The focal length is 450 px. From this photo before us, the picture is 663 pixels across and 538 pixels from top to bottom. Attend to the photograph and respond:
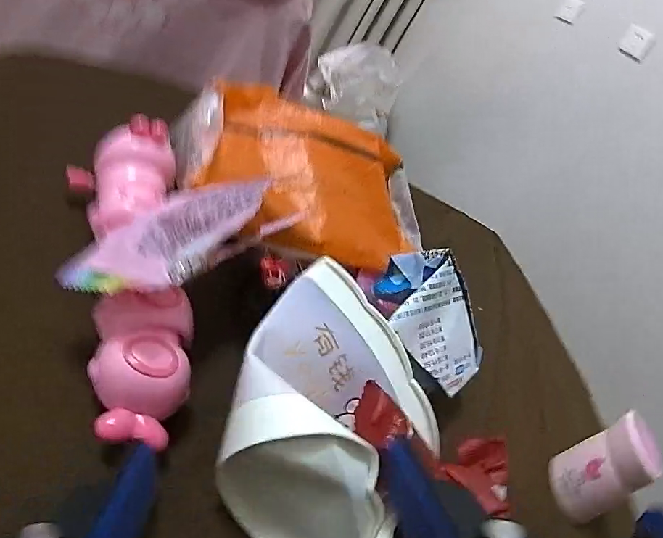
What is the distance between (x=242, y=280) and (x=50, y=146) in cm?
12.8

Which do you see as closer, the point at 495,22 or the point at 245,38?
the point at 245,38

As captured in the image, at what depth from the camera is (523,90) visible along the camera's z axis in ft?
3.848

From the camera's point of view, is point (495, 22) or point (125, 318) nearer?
point (125, 318)

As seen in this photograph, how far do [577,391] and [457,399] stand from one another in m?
0.210

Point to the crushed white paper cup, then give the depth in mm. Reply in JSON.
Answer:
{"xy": [309, 449], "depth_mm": 107}

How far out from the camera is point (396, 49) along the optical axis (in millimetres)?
2054

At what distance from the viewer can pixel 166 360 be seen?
0.124 meters

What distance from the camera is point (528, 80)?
1158mm

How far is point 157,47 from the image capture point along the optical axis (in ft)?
1.205

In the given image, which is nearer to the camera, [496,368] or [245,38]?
[496,368]

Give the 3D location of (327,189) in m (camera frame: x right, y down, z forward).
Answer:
(-0.002, -0.043, 0.240)

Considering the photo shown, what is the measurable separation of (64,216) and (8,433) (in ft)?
0.335

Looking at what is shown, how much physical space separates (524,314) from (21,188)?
407 mm

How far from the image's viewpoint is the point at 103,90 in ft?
0.856

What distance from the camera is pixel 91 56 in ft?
1.163

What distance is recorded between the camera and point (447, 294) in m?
0.205

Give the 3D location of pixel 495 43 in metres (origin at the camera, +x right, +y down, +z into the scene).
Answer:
(0.584, -0.794, 1.336)
